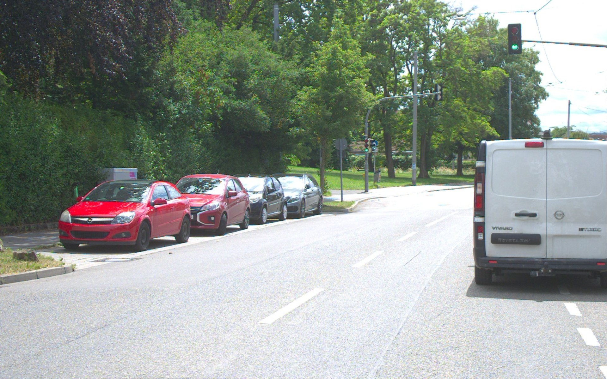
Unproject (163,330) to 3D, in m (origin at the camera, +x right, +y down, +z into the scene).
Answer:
(-1.31, 1.37, 10.33)

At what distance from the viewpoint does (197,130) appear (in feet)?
124

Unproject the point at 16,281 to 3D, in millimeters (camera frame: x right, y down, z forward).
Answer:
(-4167, 1388, 15819)

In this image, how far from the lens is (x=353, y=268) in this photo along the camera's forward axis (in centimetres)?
1636

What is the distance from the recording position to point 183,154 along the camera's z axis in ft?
117

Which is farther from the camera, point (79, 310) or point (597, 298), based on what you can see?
point (597, 298)

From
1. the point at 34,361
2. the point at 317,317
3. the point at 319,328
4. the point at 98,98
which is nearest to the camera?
the point at 34,361

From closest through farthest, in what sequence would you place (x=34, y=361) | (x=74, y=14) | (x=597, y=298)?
(x=34, y=361)
(x=597, y=298)
(x=74, y=14)

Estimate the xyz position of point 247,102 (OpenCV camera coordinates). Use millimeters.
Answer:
(-2029, -3089, 40280)

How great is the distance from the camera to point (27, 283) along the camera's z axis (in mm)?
15936

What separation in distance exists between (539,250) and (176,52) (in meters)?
27.3

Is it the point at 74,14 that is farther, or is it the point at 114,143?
the point at 114,143

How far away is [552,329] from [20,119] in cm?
1777

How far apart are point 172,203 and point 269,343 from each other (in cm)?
1318

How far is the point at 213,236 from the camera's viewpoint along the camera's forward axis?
87.3 ft

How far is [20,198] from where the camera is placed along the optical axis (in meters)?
25.2

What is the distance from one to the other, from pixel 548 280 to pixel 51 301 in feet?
19.9

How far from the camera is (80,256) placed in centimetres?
2046

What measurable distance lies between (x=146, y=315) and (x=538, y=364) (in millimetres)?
4519

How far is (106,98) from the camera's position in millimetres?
34306

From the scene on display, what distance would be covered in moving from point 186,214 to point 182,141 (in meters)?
12.7

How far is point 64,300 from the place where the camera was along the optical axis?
13.4 meters

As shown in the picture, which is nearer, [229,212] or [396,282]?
[396,282]
